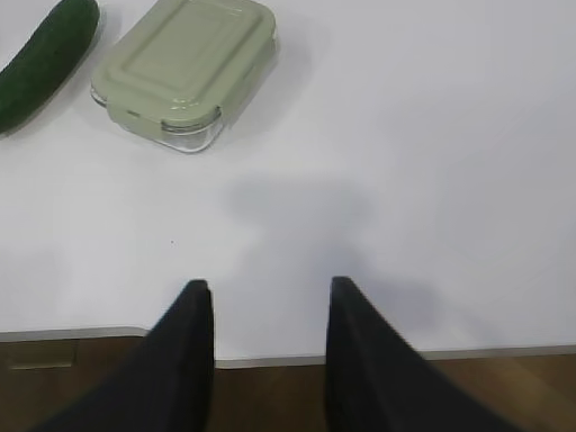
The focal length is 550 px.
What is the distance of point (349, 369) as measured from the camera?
0.093 m

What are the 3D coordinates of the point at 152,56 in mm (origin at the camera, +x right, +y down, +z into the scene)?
(-99, -116, 397)

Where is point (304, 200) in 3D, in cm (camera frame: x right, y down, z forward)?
(1.2, -1.1, 40.1)

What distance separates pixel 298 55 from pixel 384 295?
23.3cm

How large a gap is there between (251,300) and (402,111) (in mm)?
201

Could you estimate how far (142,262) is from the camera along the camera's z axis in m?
0.374

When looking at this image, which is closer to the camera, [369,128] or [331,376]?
[331,376]

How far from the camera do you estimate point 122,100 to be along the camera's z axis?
14.96 inches

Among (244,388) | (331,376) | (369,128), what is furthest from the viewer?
(369,128)

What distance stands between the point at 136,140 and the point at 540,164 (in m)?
0.308

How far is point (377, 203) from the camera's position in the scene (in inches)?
15.77

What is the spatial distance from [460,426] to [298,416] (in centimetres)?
28.2

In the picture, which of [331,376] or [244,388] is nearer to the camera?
[331,376]

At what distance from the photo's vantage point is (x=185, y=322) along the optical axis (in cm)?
9.6

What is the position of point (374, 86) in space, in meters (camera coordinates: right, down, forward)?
(0.072, -0.109, 0.462)

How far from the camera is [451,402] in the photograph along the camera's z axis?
0.247 feet

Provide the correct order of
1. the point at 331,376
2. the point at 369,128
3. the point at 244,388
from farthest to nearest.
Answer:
1. the point at 369,128
2. the point at 244,388
3. the point at 331,376

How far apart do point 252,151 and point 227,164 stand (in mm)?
23

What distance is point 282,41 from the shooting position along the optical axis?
19.40 inches

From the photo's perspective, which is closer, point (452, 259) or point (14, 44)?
point (452, 259)

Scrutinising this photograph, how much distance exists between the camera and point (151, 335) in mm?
92

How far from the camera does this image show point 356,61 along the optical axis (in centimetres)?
47.8

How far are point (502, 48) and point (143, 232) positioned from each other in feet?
1.124
